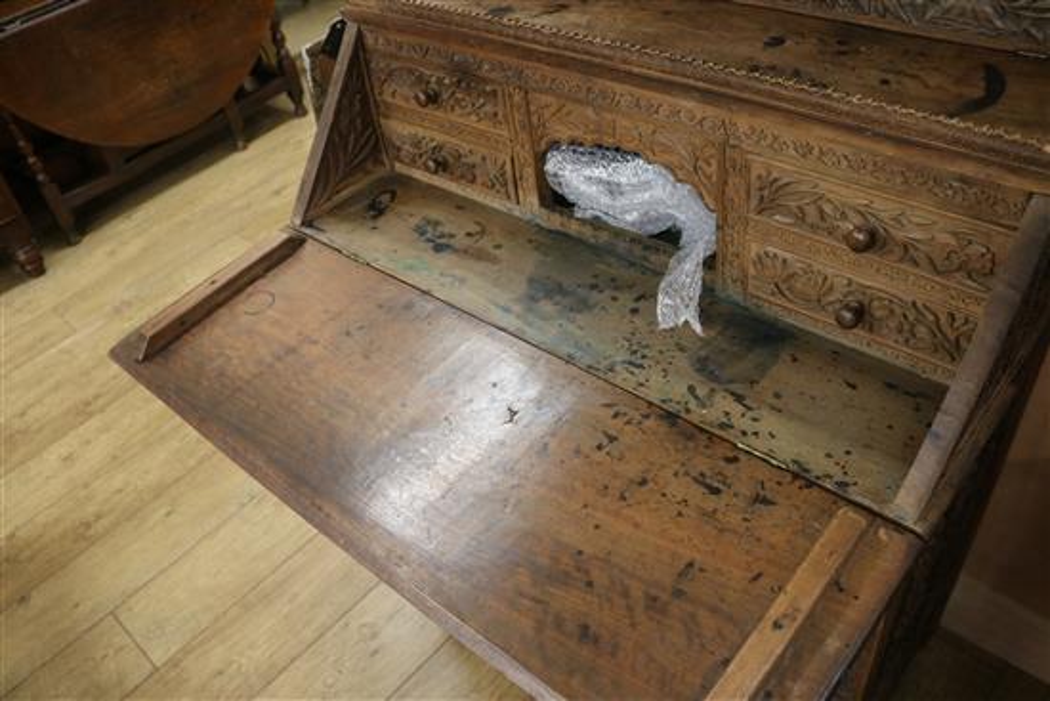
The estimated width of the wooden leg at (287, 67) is 0.04 m.
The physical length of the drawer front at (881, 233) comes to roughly 0.25 m.
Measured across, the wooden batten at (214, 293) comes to 0.04 m.
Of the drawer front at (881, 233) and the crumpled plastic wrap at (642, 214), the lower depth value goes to the drawer front.
